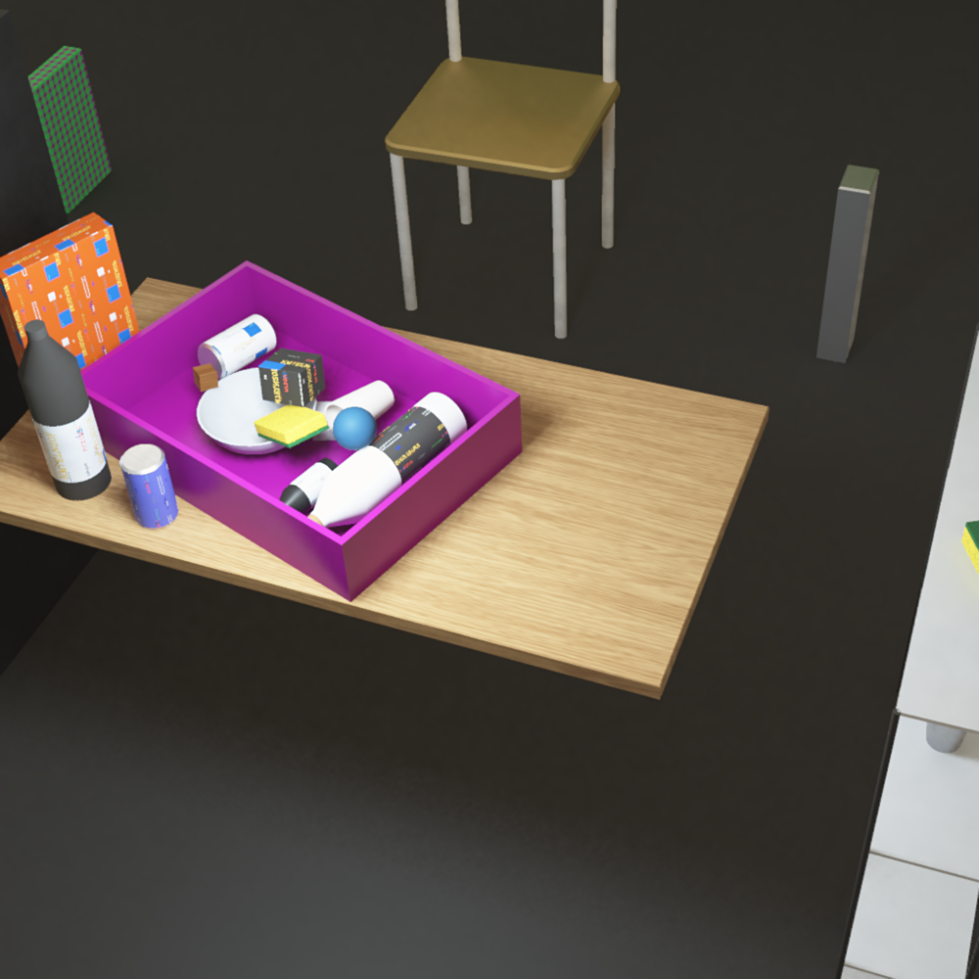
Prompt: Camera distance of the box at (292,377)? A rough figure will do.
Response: 2.4m

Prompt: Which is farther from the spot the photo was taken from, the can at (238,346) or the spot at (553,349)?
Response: the spot at (553,349)

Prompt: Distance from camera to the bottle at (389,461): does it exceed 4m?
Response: no

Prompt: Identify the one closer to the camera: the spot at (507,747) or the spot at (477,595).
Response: the spot at (477,595)

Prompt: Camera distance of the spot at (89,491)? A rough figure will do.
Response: 2.4m

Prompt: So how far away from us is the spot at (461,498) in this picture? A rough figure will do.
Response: 2.4m

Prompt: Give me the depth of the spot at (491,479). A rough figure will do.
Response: 2.4m

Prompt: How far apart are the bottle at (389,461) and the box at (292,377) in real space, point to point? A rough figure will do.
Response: 0.2m

